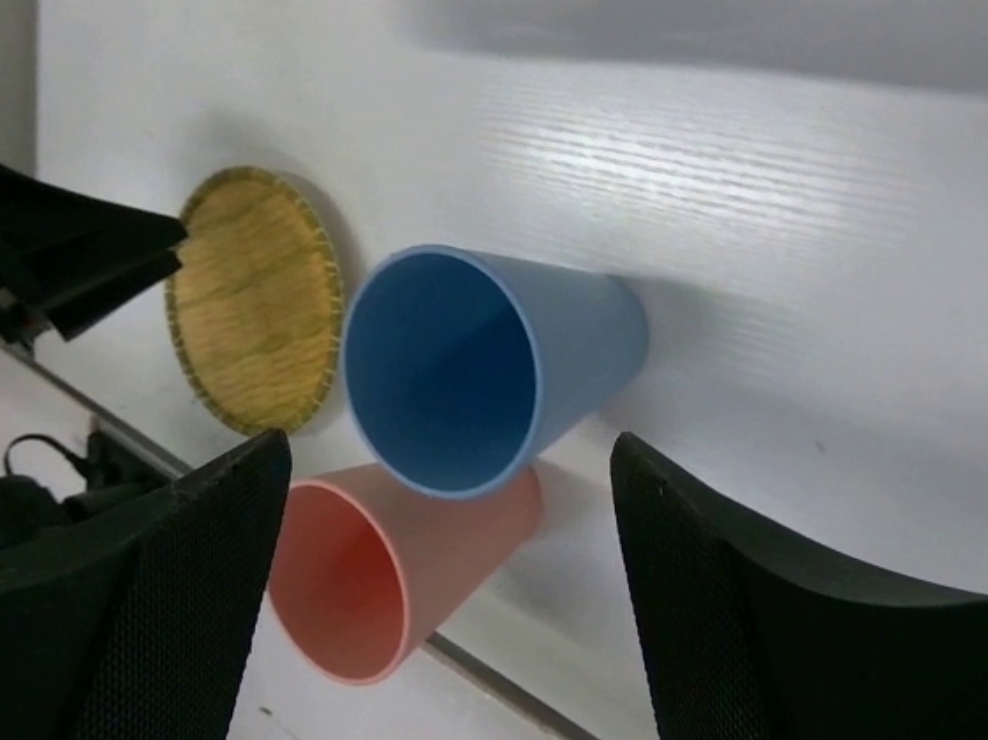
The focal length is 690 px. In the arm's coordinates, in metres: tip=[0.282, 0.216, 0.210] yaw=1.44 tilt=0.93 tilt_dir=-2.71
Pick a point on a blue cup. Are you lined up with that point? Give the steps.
Blue cup: at (478, 353)
Spot straight below the gripper: (720, 353)
Offset right in the image ~ -0.093 m
Offset up in the image ~ -0.001 m
Image right, in the arm's axes = (cos(yaw), sin(yaw)) = (cos(1.44), sin(1.44)) = (0.130, 0.991)
Image up, in the arm's axes = (-sin(yaw), cos(yaw)) = (-0.991, 0.130)
Move = offset right * image right + offset up * image up = -0.093 * (0.130, 0.991) + (-0.001) * (-0.991, 0.130) = (-0.011, -0.092) m
New position = tip + move = (0.282, 0.216) + (-0.011, -0.092) = (0.271, 0.124) m
Distance to move = sqrt((-0.011)**2 + (-0.092)**2) = 0.093 m
Lined up (within 0.02 m)? 0.093 >= 0.02, so no
